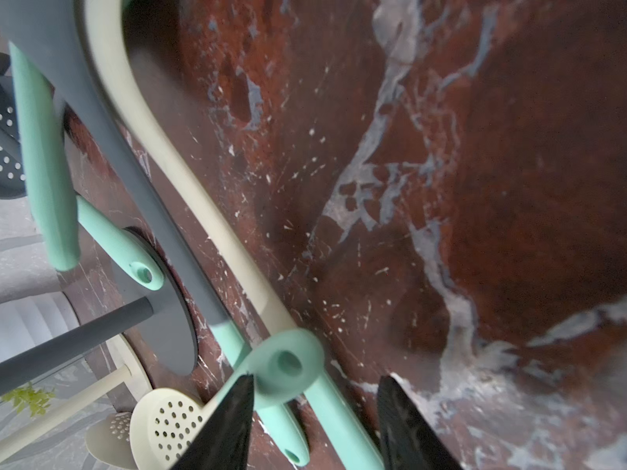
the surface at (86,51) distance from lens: 8.5 cm
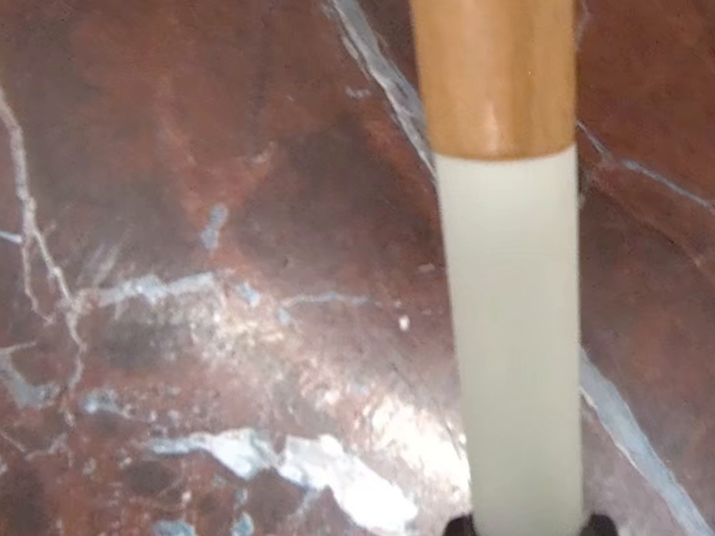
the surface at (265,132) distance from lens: 12.8 cm
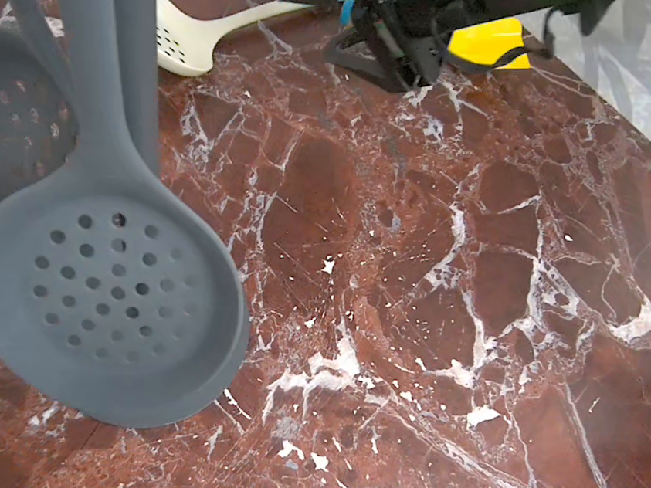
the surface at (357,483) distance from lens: 33.3 cm
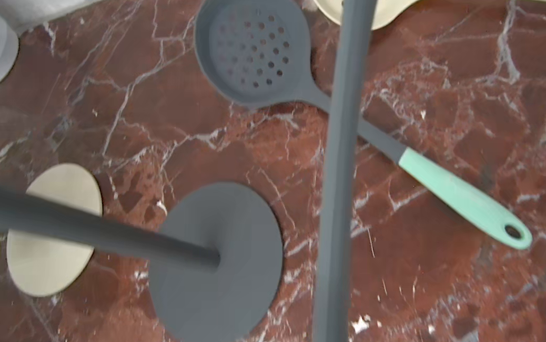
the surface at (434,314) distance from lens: 23.2 cm
